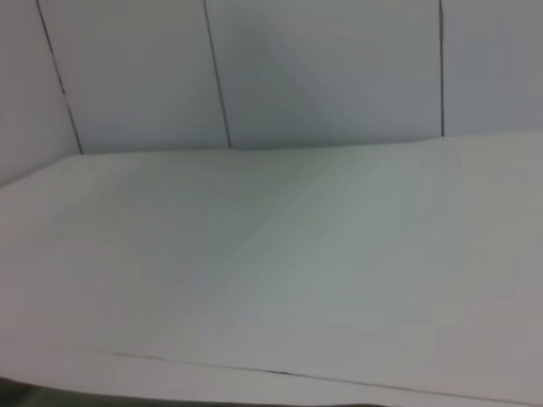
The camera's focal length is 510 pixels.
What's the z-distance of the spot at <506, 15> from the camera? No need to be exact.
approx. 76 centimeters
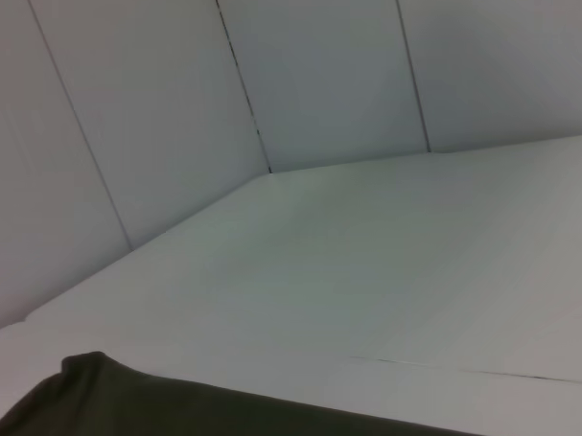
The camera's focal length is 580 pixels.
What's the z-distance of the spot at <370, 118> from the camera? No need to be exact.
approx. 106 centimeters
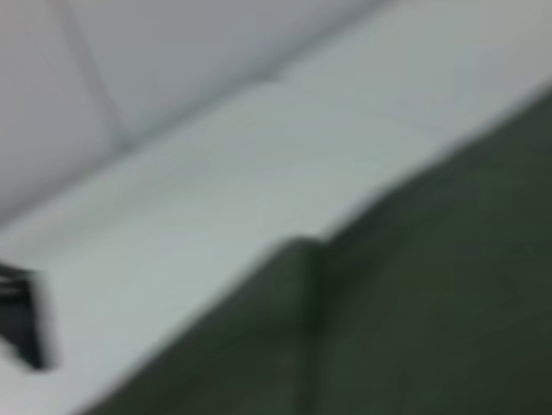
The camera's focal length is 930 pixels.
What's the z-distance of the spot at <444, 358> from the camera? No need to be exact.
approx. 51 centimeters
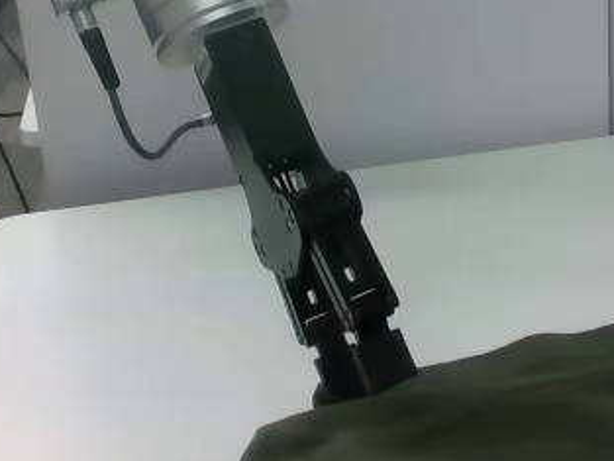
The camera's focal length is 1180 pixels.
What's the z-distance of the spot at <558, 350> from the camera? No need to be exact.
approx. 53 centimeters
